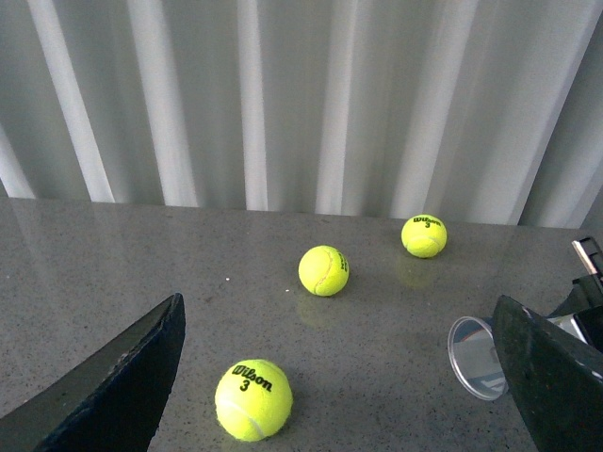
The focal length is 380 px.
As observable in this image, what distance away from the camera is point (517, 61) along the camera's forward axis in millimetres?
569

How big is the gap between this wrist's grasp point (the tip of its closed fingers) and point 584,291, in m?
0.276

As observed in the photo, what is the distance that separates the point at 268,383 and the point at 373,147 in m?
0.458

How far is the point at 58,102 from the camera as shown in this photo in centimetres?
60.4

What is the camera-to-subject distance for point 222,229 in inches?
25.48

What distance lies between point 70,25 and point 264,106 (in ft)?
0.964

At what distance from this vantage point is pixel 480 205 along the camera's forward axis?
2.335ft

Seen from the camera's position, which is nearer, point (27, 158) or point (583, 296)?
point (583, 296)

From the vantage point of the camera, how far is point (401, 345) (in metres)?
0.442

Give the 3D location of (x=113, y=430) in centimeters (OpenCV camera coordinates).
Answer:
(-3.5, 3.7, 6.9)

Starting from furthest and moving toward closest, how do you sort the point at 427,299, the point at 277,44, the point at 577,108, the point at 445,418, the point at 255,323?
the point at 577,108
the point at 277,44
the point at 427,299
the point at 255,323
the point at 445,418

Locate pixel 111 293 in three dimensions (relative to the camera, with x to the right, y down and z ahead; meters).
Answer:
(-0.248, 0.081, 0.491)

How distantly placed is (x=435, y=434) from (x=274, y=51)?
0.528m

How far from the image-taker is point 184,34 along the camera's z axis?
1.811 ft

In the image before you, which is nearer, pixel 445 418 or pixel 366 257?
pixel 445 418

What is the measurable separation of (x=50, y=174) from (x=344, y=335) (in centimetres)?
63.5

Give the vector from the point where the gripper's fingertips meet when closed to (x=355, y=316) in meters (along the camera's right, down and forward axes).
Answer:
(0.061, 0.087, 0.377)

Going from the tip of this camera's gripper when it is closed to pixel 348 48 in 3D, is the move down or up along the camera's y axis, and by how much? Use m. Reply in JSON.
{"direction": "up", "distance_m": 0.289}

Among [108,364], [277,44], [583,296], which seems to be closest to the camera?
[108,364]

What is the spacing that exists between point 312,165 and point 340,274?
0.873ft

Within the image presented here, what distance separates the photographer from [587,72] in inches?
22.55

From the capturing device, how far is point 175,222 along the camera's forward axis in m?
0.658

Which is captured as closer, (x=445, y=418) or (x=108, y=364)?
(x=108, y=364)

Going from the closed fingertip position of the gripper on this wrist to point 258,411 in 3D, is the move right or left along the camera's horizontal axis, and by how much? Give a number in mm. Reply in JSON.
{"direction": "left", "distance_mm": 43}

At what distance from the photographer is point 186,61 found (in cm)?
57.2

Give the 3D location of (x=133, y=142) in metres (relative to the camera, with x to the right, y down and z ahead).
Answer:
(-0.301, -0.159, 0.671)

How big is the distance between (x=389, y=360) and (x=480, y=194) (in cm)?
42.4
